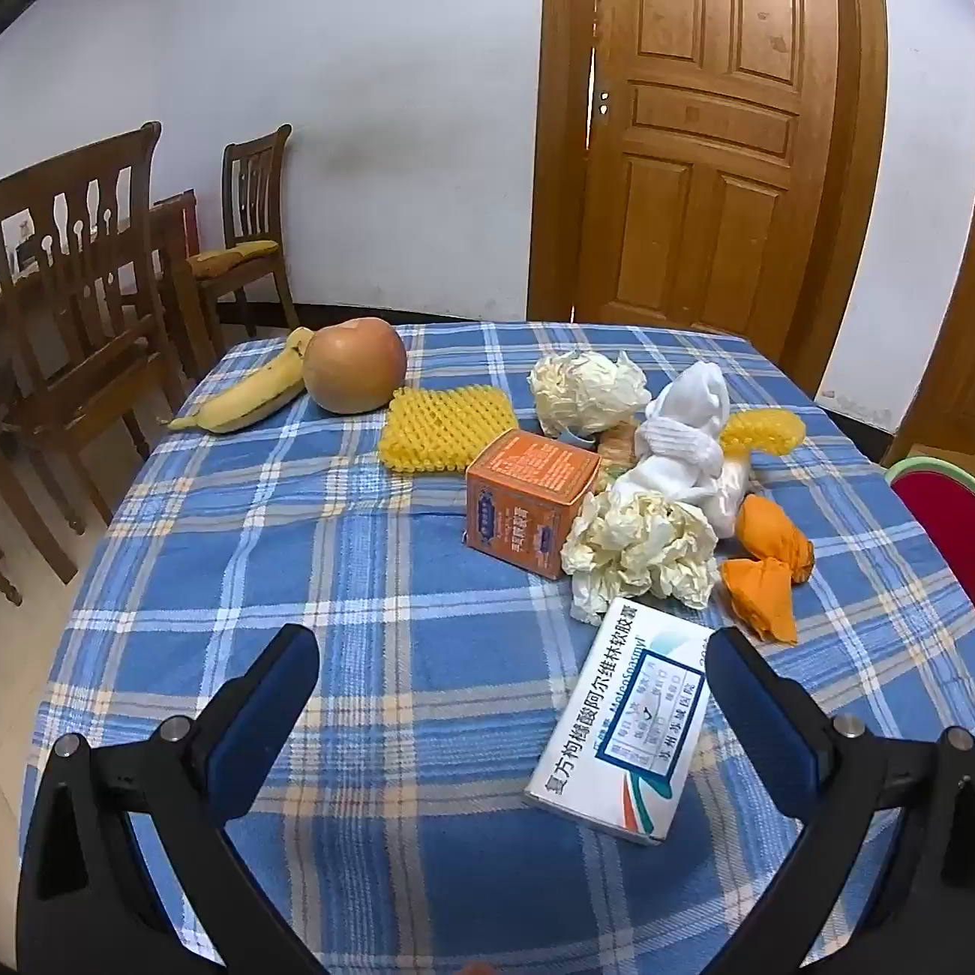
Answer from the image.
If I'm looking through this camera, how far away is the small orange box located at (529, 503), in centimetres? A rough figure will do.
The range from the camera to the small orange box located at (529, 503) is 19 cm.
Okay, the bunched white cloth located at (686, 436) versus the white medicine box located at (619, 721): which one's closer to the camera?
Of the bunched white cloth located at (686, 436) and the white medicine box located at (619, 721), nearest the camera position is the white medicine box.
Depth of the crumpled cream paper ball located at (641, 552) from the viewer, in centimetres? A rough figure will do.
From the viewpoint of this photo, the crumpled cream paper ball located at (641, 552) is 17 cm away.
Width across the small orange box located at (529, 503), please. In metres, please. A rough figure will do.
The estimated width of the small orange box located at (529, 503) is 0.05 m.
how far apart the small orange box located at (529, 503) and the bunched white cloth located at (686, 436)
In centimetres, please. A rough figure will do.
The direct distance between the small orange box located at (529, 503) and the bunched white cloth located at (686, 436) works out to 8 cm.
